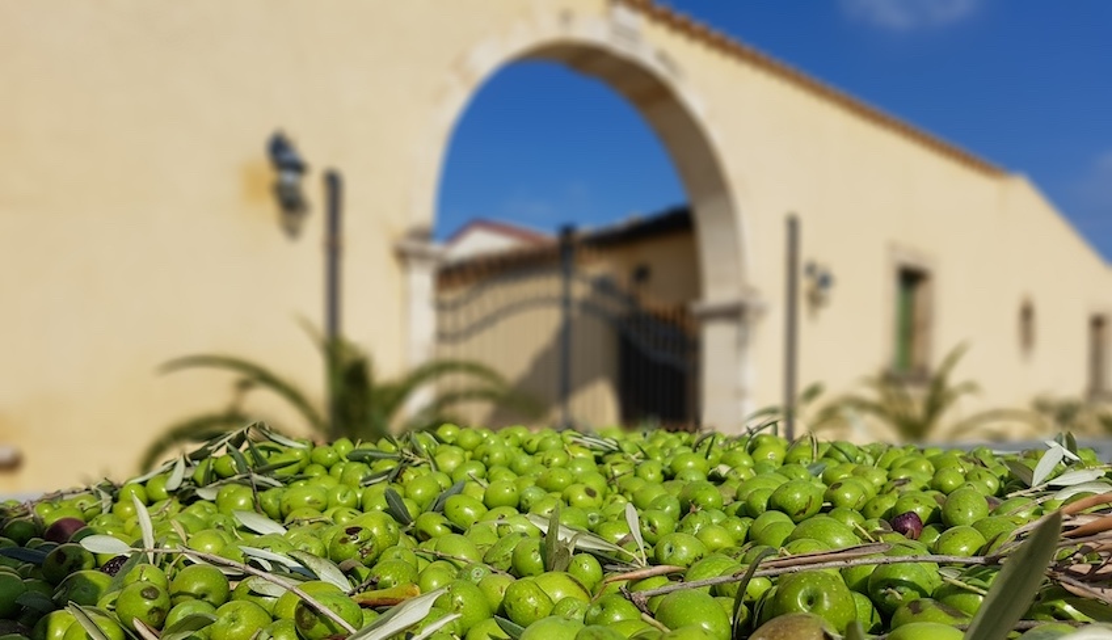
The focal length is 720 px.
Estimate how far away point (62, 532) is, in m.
0.408
